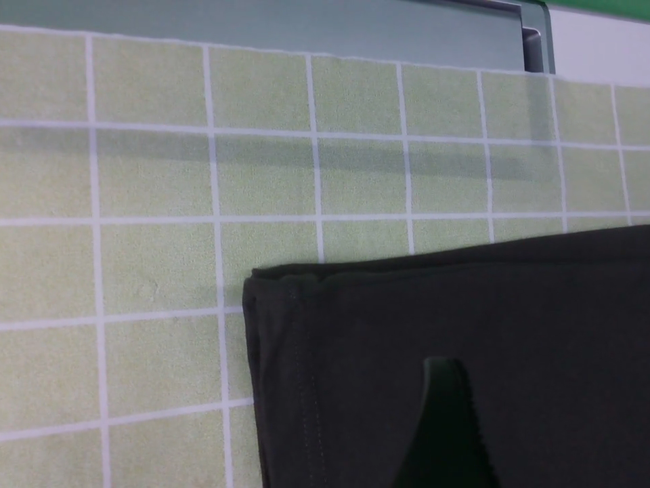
Find the distance between the shirt at (530, 304) and the camera.
31 cm

How far is it from the spot at pixel (75, 19) over to the spot at pixel (407, 376)?
21 cm

What's the camera depth reading for the spot at pixel (75, 19)?
26 cm

Tell me by how much the spot at pixel (407, 376) is farther from the camera than the spot at pixel (13, 432).
5 cm

